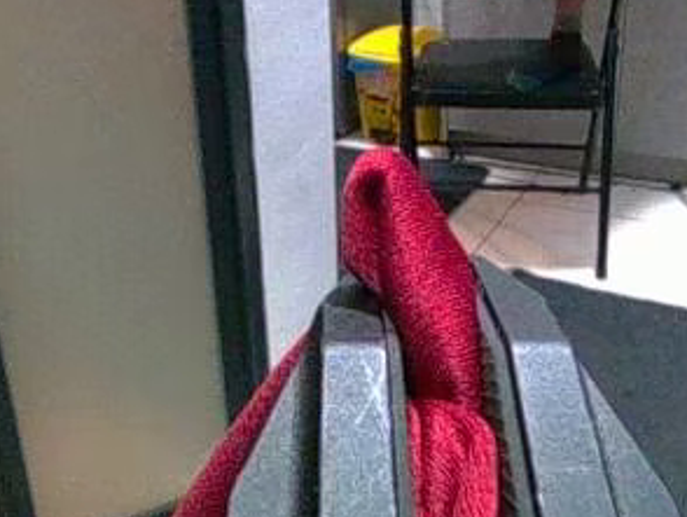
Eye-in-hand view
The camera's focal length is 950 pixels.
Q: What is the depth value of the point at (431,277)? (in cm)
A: The camera is 9.4 cm from the point at (431,277).
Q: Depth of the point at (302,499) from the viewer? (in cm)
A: I'd say 7.7 cm.
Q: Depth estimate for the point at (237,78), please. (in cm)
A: Looks like 108.6 cm.
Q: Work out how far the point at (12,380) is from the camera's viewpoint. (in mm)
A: Its depth is about 1081 mm.
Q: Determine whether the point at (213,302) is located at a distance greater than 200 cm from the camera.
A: No.
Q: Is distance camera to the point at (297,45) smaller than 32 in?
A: No.
